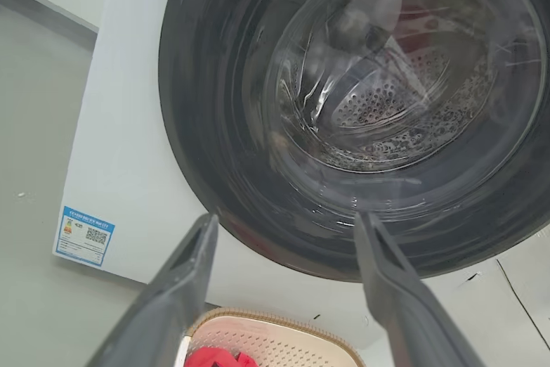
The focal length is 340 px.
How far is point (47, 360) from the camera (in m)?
0.45
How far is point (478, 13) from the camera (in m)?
0.31
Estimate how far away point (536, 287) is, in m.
1.59
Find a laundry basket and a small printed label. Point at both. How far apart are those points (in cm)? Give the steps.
Laundry basket: at (309, 361), depth ≈ 55.8 cm
Small printed label: at (84, 235), depth ≈ 49.0 cm
Difference across the image ≈ 39.2 cm
Depth difference = 55.8 − 49.0 = 6.8 cm
Total distance = √(difference across the image² + depth difference²) = √(39.2² + 6.8²) = 39.8 cm
